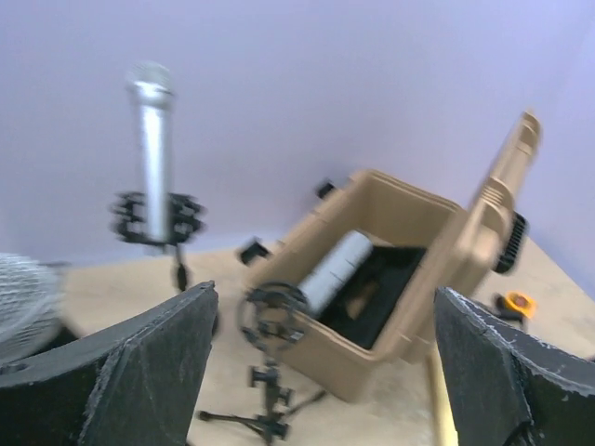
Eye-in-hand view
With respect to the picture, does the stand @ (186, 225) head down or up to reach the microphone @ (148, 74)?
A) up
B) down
A
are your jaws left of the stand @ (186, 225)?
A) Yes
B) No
B
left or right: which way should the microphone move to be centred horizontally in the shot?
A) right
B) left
A
